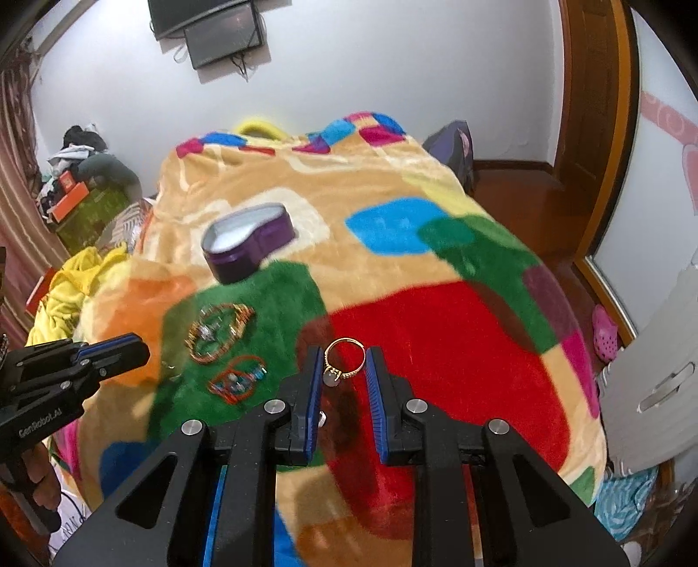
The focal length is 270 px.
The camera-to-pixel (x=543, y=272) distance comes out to 208 mm.
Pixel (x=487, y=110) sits 1270 mm from the camera.
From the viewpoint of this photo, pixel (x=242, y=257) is 232 mm away.
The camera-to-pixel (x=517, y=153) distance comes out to 1493 mm.
